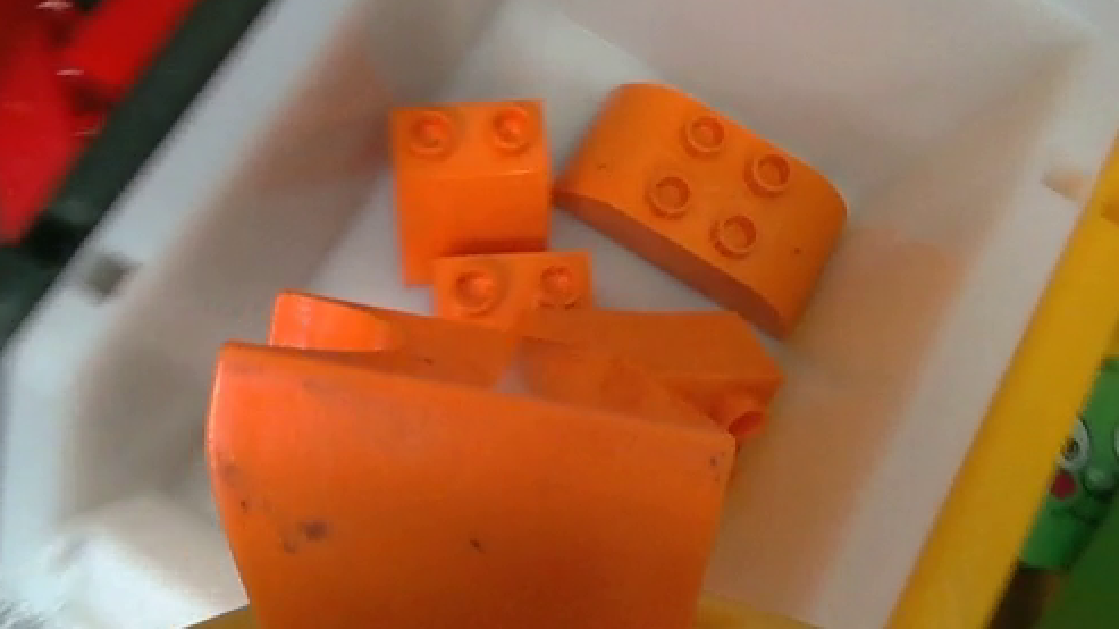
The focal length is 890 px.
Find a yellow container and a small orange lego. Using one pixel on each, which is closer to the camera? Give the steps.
Yellow container: at (1117, 296), depth ≈ 12.8 cm
Small orange lego: at (729, 214), depth ≈ 18.5 cm
Comparison: 12.8 < 18.5
Closer to the camera: yellow container
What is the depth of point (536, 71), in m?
0.216
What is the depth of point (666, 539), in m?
0.062
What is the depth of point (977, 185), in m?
0.146
